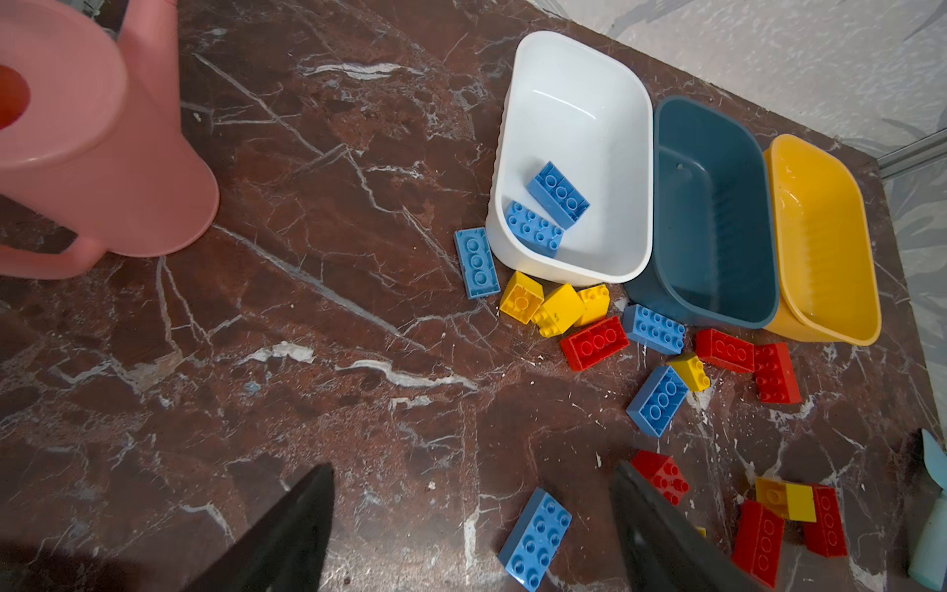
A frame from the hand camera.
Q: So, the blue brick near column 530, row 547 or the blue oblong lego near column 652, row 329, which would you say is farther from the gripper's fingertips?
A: blue oblong lego
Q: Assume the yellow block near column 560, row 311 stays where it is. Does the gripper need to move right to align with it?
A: Yes.
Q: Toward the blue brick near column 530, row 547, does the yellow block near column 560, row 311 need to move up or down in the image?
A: down
